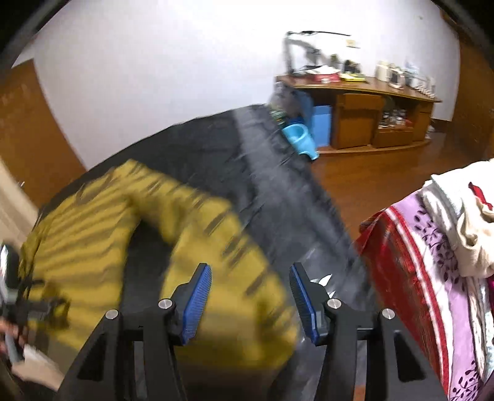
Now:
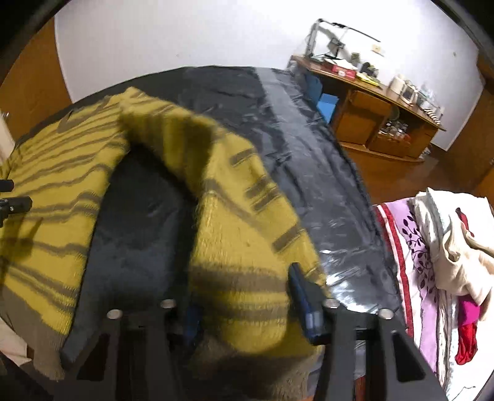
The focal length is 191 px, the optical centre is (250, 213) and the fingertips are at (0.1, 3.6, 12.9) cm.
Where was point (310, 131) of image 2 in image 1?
[284, 171]
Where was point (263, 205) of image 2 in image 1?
[236, 261]
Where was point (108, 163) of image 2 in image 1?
[123, 238]
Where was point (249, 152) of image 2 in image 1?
[223, 215]
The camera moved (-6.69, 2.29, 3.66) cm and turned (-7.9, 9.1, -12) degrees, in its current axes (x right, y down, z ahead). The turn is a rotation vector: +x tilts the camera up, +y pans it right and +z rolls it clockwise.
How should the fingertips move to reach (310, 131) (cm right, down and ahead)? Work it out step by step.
In image 1: (284, 171)
Lens distortion: too large to triangulate
Depth ≈ 26.1 cm
Right of the camera ≈ 9.2 cm
Down from the camera ≈ -12.6 cm
Offset = (right, down, depth) − fingertips = (9.2, -12.6, 26.1) − (0.1, 3.6, 12.9) = (9.1, -16.2, 13.2) cm
Between the fingers? no
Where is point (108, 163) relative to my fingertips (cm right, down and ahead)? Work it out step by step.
In image 1: (123, 238)
Lens distortion: noticeable, but triangulation still works here
With the camera's turn undone = (123, 238) rotated by (7.9, -9.1, 12) degrees = (74, 179)
Shift in x = 74 − 108 = -34 px
Pixels from centre = 74 − 250 = -176 px
Depth = (focal length × move right − pixels from centre × move ahead) / shift = (191 × (-6.69) − (-176) × 3.66) / (-34) = (-1277.79 − (-644.16)) / (-34) = -633.63 / (-34) = 18.6 cm
Right of the camera ≈ -18.0 cm
Down from the camera ≈ -6.5 cm
Offset = (right, down, depth) − fingertips = (-18.0, -6.5, 18.6) − (0.1, 3.6, 12.9) = (-18.1, -10.1, 5.7) cm
Between the fingers? no
